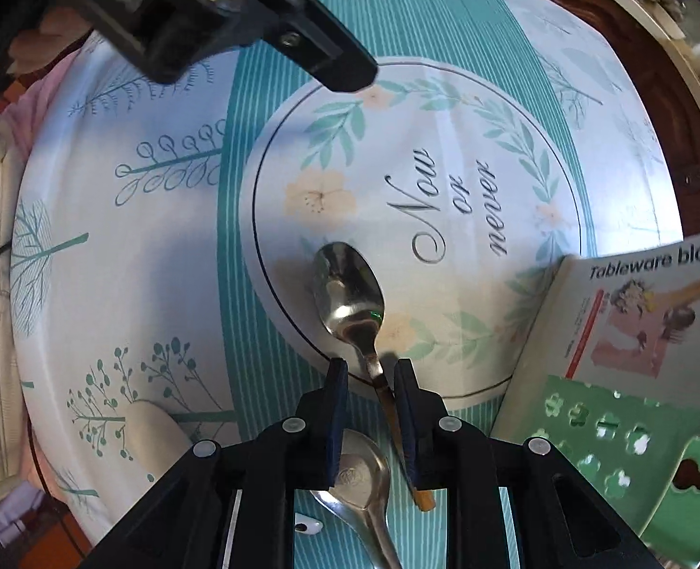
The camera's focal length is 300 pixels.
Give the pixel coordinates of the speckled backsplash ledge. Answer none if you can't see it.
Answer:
none
If I'm looking through this camera, how far away is the spot at pixel (564, 158)? [meters]
Answer:
0.096 m
From the camera, how far is the spot at pixel (594, 154)? [meters]
Answer:
0.099 m
